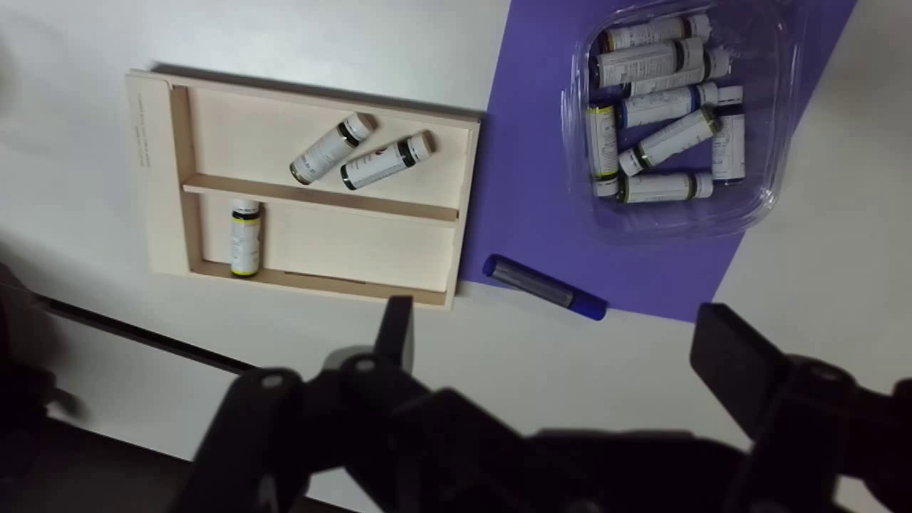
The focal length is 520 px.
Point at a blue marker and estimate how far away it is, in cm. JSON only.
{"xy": [534, 282], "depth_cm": 49.6}
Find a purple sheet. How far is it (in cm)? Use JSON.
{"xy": [526, 142], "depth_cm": 45.5}
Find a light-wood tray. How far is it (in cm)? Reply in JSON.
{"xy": [153, 177], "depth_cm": 45.3}
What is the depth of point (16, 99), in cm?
45.2
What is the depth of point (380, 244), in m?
0.50
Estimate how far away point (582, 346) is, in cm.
54.7
